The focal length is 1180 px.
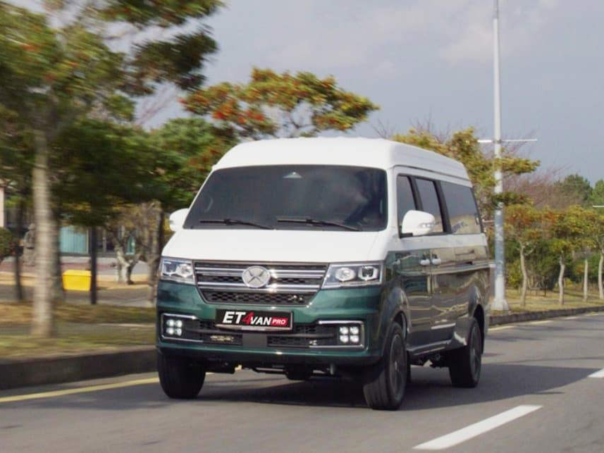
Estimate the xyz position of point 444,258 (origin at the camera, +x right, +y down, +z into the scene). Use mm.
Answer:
(1276, 284, 10592)

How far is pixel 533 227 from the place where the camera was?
4880 centimetres

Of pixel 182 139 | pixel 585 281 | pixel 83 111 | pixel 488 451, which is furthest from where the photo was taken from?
pixel 585 281

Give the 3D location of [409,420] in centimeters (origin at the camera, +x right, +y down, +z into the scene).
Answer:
(79, 143, 871)

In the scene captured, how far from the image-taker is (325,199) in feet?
30.7

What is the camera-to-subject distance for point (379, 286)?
862 cm

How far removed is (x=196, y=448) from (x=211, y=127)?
14.6 meters

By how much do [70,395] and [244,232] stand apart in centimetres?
208

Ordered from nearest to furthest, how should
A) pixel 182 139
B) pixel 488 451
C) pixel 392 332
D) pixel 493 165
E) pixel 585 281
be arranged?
pixel 488 451, pixel 392 332, pixel 182 139, pixel 493 165, pixel 585 281

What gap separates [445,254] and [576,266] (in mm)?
65182

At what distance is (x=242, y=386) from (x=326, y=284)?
2754 mm

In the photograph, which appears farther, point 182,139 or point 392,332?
point 182,139

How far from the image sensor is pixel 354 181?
31.1ft

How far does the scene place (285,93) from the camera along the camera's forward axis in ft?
70.2

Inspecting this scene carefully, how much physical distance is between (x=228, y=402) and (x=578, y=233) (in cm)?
4035

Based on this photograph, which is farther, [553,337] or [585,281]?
[585,281]

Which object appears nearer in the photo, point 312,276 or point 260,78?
point 312,276

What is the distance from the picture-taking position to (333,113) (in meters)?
21.7

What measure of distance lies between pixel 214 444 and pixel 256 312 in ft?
5.11

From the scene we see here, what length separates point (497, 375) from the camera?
43.3ft

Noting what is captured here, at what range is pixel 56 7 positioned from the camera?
498 inches

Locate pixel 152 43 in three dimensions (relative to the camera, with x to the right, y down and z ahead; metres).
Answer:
(-1.70, -2.08, 13.42)

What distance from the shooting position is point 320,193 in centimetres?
941
